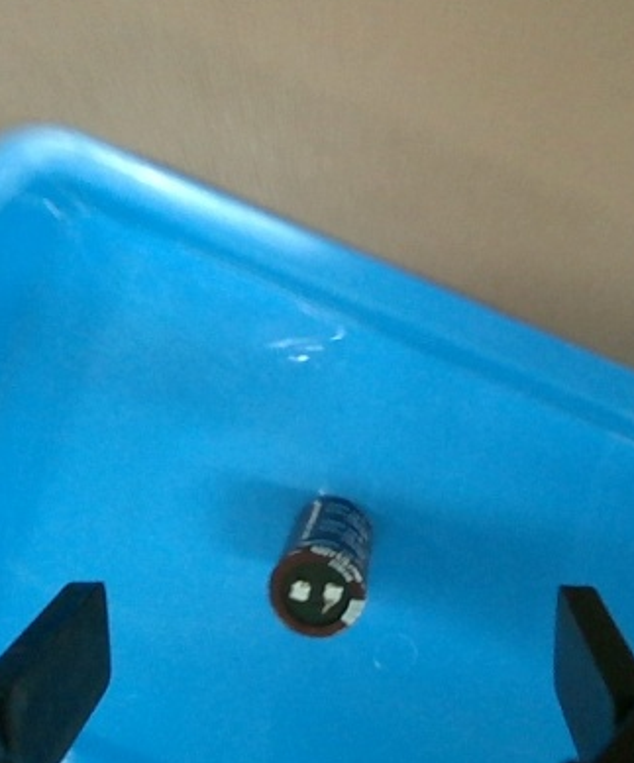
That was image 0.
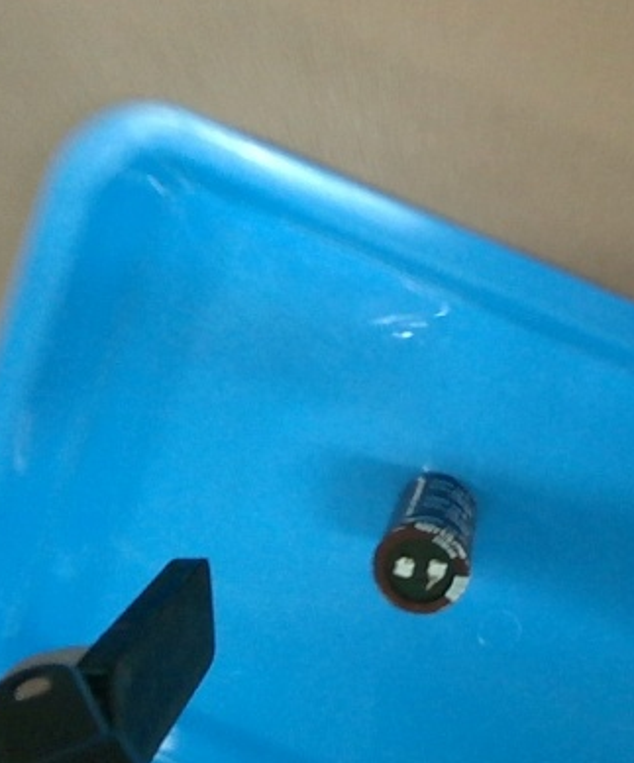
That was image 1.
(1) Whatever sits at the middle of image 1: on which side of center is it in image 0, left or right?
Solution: left
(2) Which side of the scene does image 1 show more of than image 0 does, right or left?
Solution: left
